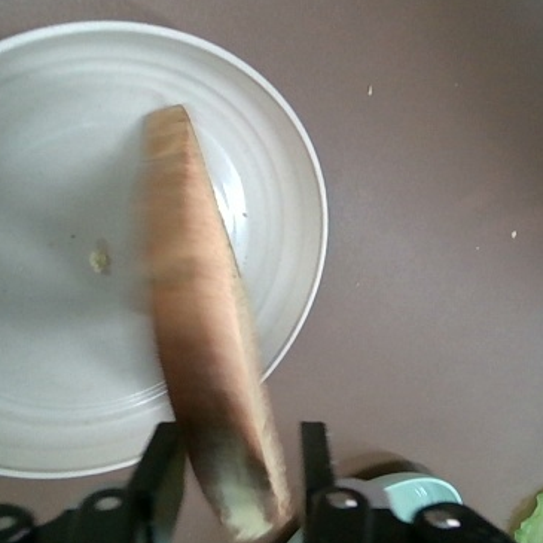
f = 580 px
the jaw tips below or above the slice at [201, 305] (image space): Below.
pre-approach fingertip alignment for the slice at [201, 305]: 1.0 cm to the left / 4.5 cm up.
